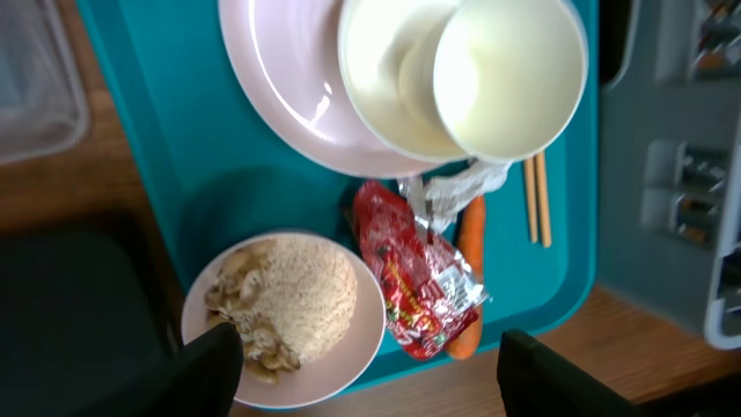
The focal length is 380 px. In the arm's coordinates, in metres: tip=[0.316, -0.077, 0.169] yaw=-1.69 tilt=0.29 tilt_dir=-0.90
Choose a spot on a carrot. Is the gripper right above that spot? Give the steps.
Carrot: at (461, 348)
Going straight down, the gripper lands at: (318, 198)
Offset right in the image ~ 0.101 m
Offset up in the image ~ -0.112 m
Image right, in the arm's axes = (cos(yaw), sin(yaw)) = (cos(-1.69), sin(-1.69)) = (-0.119, -0.993)
Image up, in the arm's axes = (-sin(yaw), cos(yaw)) = (0.993, -0.119)
Move = offset right * image right + offset up * image up = 0.101 * (-0.119, -0.993) + (-0.112) * (0.993, -0.119) = (-0.123, -0.087) m
New position = tip + move = (0.316, -0.077) + (-0.123, -0.087) = (0.193, -0.164) m
Length of the move = sqrt((-0.123)**2 + (-0.087)**2) = 0.151 m
Lined up (within 0.02 m)? 0.151 >= 0.02, so no
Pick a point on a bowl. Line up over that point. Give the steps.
Bowl: at (305, 387)
Going straight down, the gripper lands at: (318, 198)
Offset right in the image ~ -0.014 m
Offset up in the image ~ -0.125 m
Image right, in the arm's axes = (cos(yaw), sin(yaw)) = (cos(-1.69), sin(-1.69)) = (-0.119, -0.993)
Image up, in the arm's axes = (-sin(yaw), cos(yaw)) = (0.993, -0.119)
Move = offset right * image right + offset up * image up = -0.014 * (-0.119, -0.993) + (-0.125) * (0.993, -0.119) = (-0.122, 0.029) m
New position = tip + move = (0.316, -0.077) + (-0.122, 0.029) = (0.194, -0.048) m
Length of the move = sqrt((-0.122)**2 + 0.029**2) = 0.125 m
Already lined up (within 0.02 m)? 0.125 >= 0.02, so no
